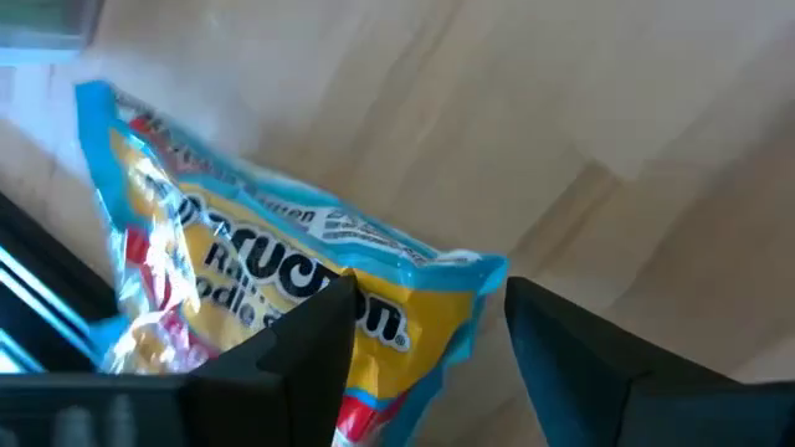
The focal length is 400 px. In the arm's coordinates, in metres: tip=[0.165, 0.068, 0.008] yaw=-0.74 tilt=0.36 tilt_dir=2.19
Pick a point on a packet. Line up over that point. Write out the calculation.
Packet: pixel (236, 240)
Spot straight below the gripper: (437, 297)
Error right in the picture ≈ -0.052 m
Error up in the picture ≈ 0.016 m
Picture right, in the arm's axes = (cos(yaw), sin(yaw)) = (cos(-0.74), sin(-0.74)) = (0.738, -0.674)
Picture up, in the arm's axes = (-sin(yaw), cos(yaw)) = (0.674, 0.738)
Move = error right × picture right + error up × picture up = -0.052 × (0.738, -0.674) + 0.016 × (0.674, 0.738) = (-0.028, 0.047) m
Goal = tip + move = (0.165, 0.068) + (-0.028, 0.047) = (0.137, 0.115) m
Distance to move = √((-0.028)² + 0.047²) = 0.055 m
Lined up to begin with (within 0.02 m)? 0.055 ≥ 0.02, so no
